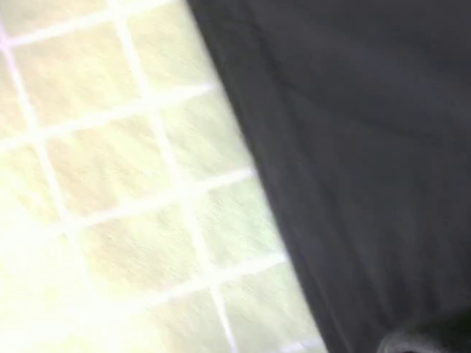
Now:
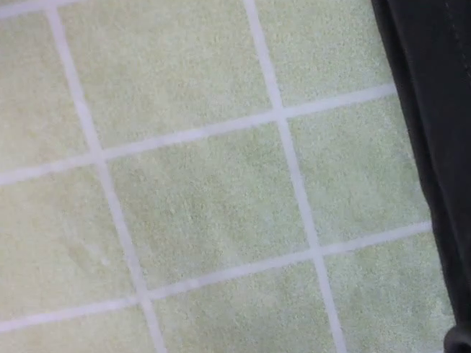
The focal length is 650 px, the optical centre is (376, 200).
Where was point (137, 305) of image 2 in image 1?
[63, 233]
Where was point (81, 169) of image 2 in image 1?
[26, 145]
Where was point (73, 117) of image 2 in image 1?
[21, 113]
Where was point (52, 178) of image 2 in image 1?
[7, 152]
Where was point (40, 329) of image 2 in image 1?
out of view
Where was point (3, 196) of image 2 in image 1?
out of view
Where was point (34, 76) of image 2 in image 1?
out of view
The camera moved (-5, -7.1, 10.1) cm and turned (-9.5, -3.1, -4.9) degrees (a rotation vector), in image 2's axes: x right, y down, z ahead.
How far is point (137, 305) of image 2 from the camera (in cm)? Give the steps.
In image 1: (63, 233)
Lens distortion: small
With the camera's turn undone = (63, 233) rotated by (9.5, 3.1, 4.9) degrees = (106, 100)
Disparity in y = 100 − 305 = -205 px
Pixels from centre = 100 − 200 = -100 px
Depth = (focal length × move down − pixels from centre × move ahead) ÷ disparity = (650 × (-7.1) − (-100) × 10.1) ÷ (-205) = (-4615 − (-1010)) ÷ (-205) = -3605 ÷ (-205) = 17.6 cm
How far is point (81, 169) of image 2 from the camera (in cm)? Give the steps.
In image 1: (26, 145)
Lens distortion: small
With the camera's turn undone = (26, 145) rotated by (9.5, 3.1, 4.9) degrees = (70, 8)
Disparity in y = 8 − 169 = -161 px
Pixels from centre = 8 − 200 = -192 px
Depth = (focal length × move down − pixels from centre × move ahead) ÷ disparity = (650 × (-7.1) − (-192) × 10.1) ÷ (-161) = (-4615 − (-1939.2)) ÷ (-161) = -2675.8 ÷ (-161) = 16.6 cm
